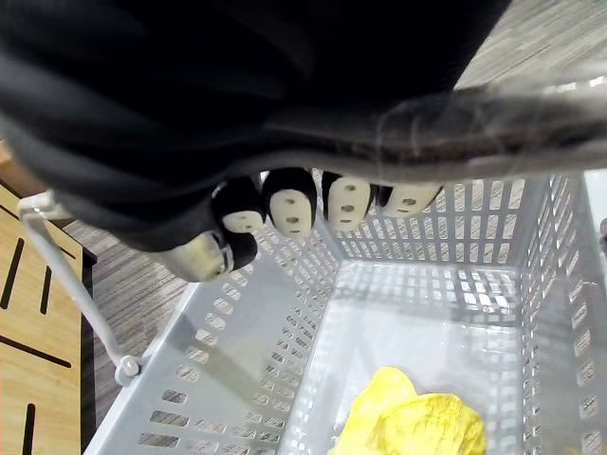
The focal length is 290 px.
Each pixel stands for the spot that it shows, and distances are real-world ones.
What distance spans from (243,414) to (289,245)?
0.158 meters

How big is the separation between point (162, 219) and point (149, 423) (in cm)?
18.0

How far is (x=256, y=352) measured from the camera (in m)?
0.271

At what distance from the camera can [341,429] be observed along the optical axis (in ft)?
0.952

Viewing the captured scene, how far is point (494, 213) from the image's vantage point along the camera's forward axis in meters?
0.266

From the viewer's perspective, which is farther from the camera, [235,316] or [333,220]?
[235,316]

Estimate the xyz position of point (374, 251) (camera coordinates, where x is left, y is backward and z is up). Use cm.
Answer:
(-10.1, -36.8, -1.7)

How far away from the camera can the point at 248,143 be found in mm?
64

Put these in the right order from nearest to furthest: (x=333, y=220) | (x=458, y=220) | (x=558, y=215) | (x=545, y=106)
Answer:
(x=545, y=106) < (x=333, y=220) < (x=558, y=215) < (x=458, y=220)

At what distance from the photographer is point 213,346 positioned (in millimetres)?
228

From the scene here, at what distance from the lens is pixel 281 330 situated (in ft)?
0.990

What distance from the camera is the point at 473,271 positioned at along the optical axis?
1.080 ft

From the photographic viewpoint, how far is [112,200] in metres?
0.063

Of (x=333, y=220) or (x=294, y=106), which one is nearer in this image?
(x=294, y=106)

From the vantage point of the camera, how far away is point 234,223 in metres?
0.096

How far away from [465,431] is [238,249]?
0.261 m

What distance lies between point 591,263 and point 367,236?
0.221 metres

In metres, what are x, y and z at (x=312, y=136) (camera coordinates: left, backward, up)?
(-0.004, -0.061, 0.022)

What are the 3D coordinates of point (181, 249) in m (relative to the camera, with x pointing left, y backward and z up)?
(0.034, -0.085, -0.003)

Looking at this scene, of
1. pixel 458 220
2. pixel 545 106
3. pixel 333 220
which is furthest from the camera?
pixel 458 220

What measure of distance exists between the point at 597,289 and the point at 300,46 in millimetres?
172
